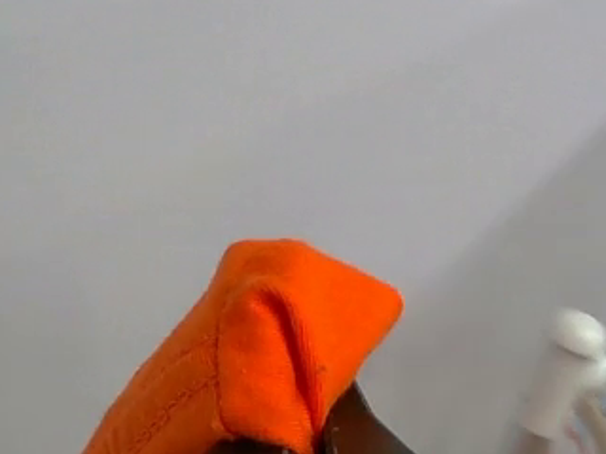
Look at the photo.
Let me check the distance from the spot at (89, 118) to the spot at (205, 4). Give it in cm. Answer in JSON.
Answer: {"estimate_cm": 10.5}
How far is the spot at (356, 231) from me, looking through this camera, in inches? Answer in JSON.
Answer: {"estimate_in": 23.7}
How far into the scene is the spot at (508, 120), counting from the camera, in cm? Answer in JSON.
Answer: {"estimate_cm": 61.3}
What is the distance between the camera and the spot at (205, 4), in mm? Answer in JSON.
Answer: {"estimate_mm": 490}
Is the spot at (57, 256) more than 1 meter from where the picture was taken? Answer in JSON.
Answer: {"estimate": false}
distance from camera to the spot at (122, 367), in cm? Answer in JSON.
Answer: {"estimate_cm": 57.0}
